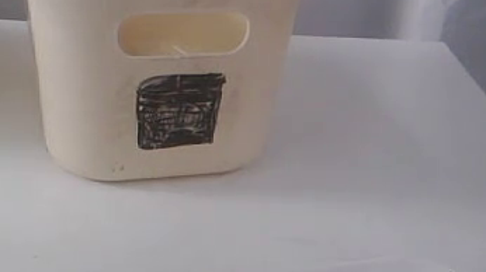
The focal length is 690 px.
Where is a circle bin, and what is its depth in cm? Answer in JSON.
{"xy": [163, 38], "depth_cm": 58.8}
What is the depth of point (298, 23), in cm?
78.9
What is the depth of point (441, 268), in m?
0.394
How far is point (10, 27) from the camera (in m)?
0.725
